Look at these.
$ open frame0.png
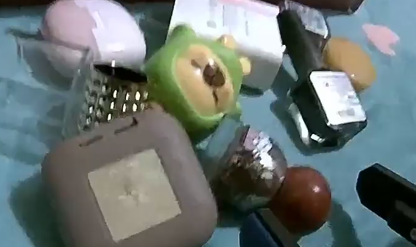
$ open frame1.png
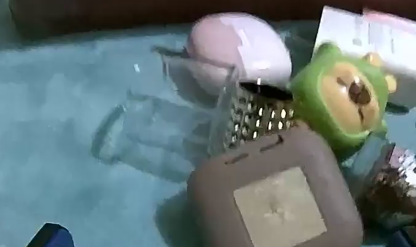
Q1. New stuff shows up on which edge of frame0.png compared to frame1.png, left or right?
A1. right

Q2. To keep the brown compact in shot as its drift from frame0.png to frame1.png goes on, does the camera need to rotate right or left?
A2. right

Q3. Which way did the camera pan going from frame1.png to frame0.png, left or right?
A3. right

